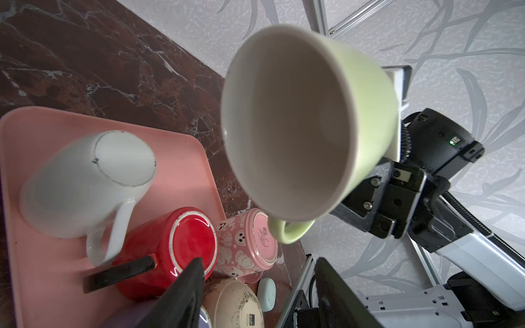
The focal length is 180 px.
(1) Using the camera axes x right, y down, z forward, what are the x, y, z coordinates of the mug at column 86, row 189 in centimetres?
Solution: [-14.0, 1.9, 14.7]
